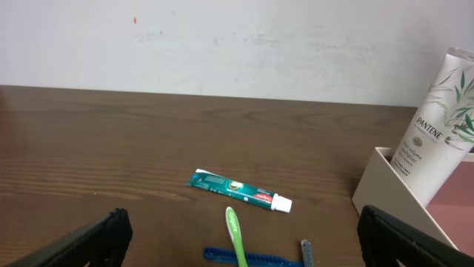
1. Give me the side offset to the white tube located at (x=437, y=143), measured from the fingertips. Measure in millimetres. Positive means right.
+187
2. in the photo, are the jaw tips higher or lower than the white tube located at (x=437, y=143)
lower
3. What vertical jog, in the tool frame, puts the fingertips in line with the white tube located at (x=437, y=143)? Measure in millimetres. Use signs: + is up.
-34
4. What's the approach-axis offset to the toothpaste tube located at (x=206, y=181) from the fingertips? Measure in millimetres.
201
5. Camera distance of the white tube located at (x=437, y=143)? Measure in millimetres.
223
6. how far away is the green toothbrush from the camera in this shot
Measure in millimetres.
278
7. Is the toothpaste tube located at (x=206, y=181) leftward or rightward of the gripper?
left
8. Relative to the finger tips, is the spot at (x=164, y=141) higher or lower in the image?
higher
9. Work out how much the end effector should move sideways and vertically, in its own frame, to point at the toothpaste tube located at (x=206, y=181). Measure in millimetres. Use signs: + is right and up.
(-45, -133)
